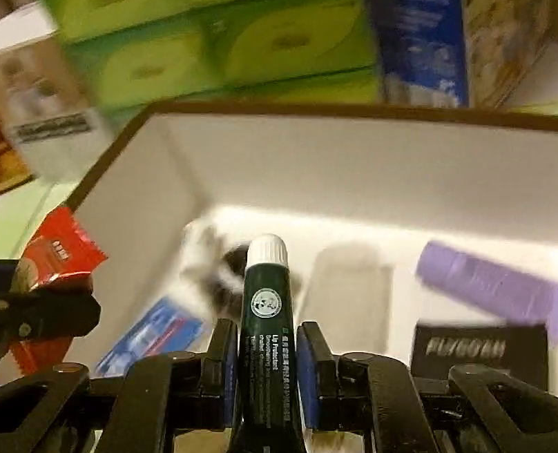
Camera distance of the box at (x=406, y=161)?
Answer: 33.0 cm
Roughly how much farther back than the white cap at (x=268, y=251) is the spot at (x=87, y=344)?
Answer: 20.1 cm
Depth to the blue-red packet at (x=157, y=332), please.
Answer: 34.4 cm
